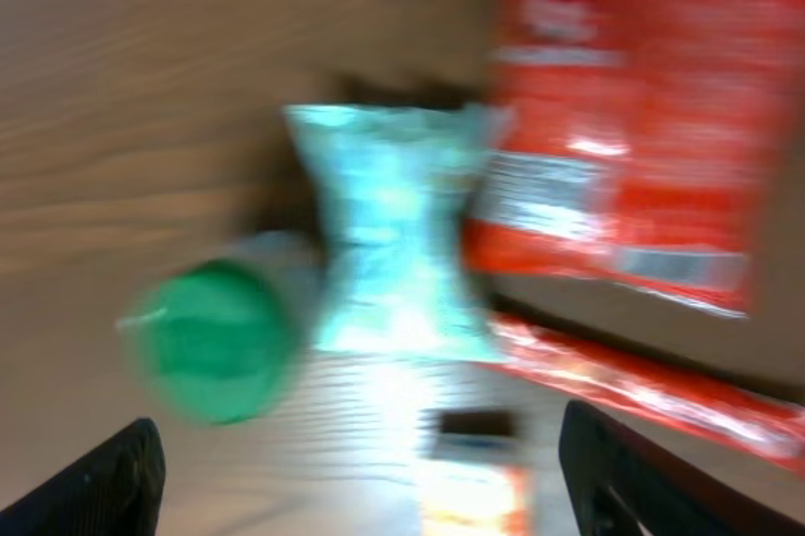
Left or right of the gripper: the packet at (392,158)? right
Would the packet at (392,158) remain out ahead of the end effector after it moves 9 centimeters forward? Yes.
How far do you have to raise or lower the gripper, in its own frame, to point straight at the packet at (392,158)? 2.9 centimeters up.
